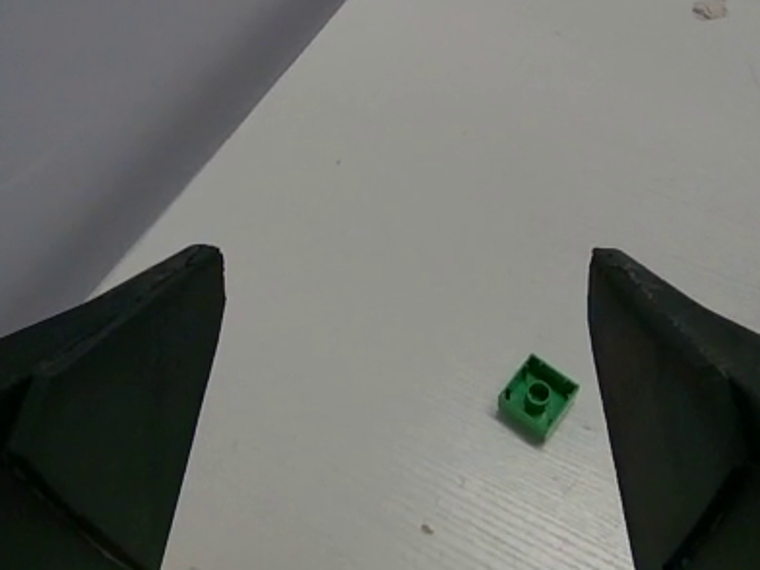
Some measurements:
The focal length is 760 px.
Is 100mm more than the distance from the fingertips to the small green plastic brick @ column 536, row 398? Write 1 for yes and 0 for no.
0
